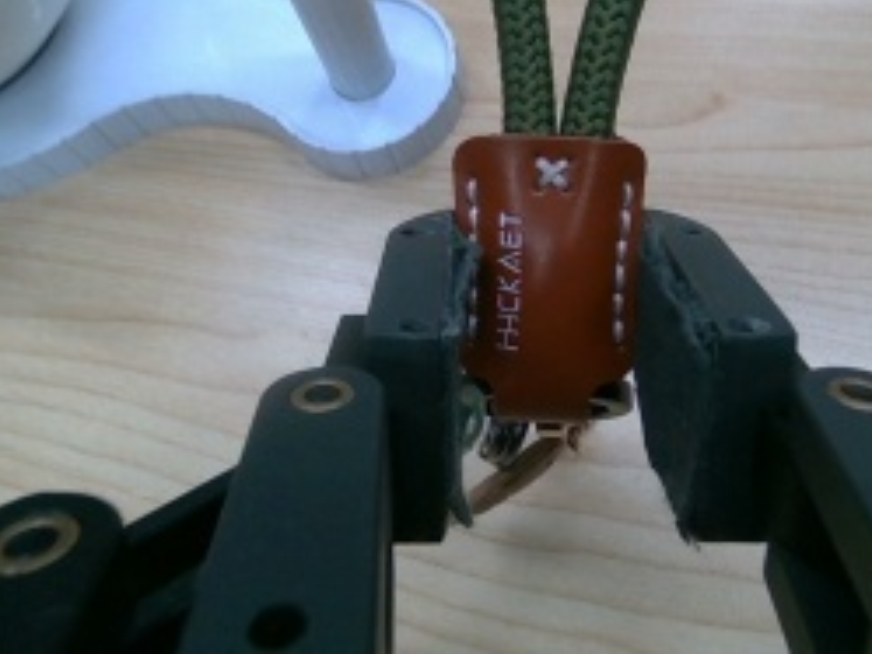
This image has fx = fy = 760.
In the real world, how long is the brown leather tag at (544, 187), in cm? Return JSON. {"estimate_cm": 3.1}
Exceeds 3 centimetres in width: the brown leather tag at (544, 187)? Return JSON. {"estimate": false}
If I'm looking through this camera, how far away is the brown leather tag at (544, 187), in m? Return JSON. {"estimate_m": 0.080}
